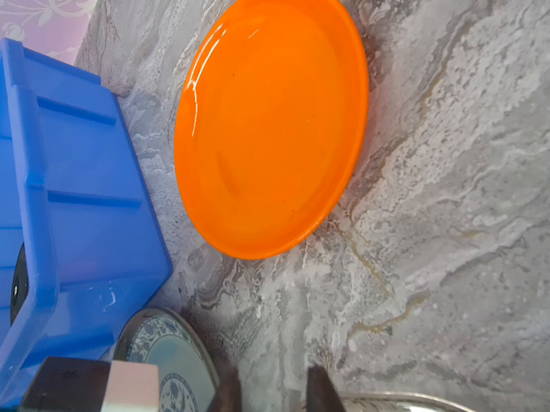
Q: How should I move — left/right, up/down — so the gripper aims at the orange plate located at (274, 98), in cm? Number only. Count right and up as positive.
A: (0.4, 4.5)
Q: The orange plate located at (274, 98) — depth, in cm? Number only.
A: 20.6
Q: Along the approach axis, how far is the blue-patterned plate located at (158, 340) ahead of the jaws, in cm? Number only.
A: 12.9
Q: How far are the fingers' ends from the blue plastic bin located at (52, 192), in cm? Number only.
A: 20.5
